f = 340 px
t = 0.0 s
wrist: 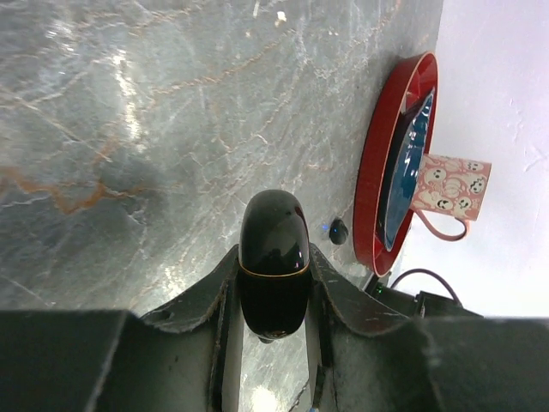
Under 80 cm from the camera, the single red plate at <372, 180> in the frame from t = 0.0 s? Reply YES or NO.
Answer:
YES
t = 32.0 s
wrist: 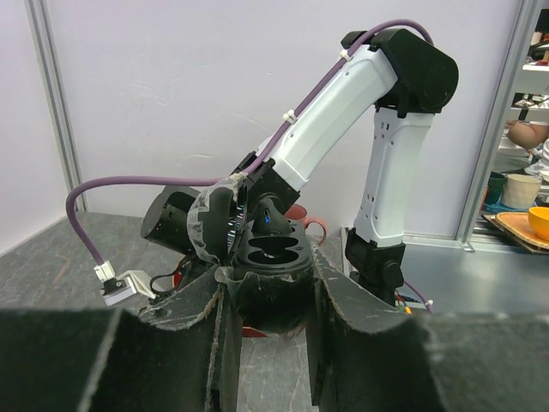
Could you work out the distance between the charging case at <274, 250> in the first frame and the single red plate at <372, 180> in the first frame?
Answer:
25.4 cm
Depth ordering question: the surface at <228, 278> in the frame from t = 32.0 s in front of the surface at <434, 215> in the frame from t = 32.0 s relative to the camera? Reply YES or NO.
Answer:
YES
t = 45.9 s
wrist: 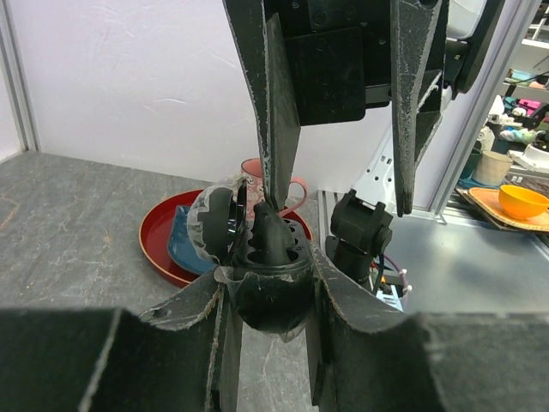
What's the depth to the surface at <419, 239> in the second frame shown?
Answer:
82.4 cm
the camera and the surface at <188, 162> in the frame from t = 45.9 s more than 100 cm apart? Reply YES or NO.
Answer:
NO
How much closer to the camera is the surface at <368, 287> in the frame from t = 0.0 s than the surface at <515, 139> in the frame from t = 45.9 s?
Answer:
72.2 cm
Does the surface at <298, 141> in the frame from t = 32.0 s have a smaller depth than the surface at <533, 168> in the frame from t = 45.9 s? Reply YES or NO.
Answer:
YES
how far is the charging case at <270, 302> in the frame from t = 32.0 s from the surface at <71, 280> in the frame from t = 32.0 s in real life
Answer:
67.1 cm
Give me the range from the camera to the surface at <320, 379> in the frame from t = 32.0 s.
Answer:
9.6 cm
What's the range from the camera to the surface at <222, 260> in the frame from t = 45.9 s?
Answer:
10.7 cm
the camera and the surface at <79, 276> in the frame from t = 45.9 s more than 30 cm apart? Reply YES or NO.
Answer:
YES
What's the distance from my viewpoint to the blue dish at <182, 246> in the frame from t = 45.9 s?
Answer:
52.7 cm
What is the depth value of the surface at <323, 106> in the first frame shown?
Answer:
24.8 cm
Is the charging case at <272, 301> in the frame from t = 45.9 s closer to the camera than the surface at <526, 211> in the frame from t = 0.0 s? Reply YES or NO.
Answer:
YES
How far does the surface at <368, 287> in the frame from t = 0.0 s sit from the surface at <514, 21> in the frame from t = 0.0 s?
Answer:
48.2 cm
